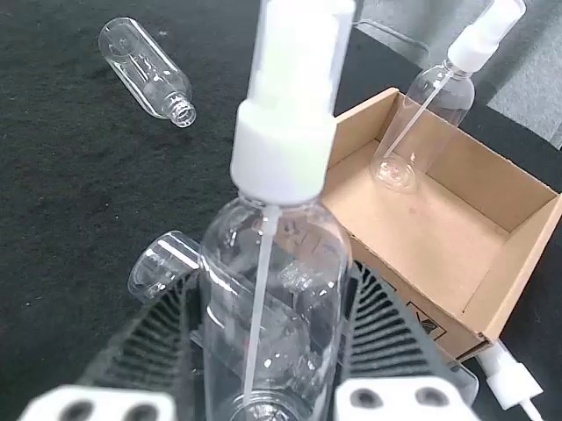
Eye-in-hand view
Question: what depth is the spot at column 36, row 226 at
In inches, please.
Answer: 9.1 in or so.

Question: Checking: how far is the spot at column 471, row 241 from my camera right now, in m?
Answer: Depth: 0.295 m.

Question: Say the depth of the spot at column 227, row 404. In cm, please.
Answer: I'd estimate 11.8 cm.

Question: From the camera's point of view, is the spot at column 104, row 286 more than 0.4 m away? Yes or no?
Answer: no

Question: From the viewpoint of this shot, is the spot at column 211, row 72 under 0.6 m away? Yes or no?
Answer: yes

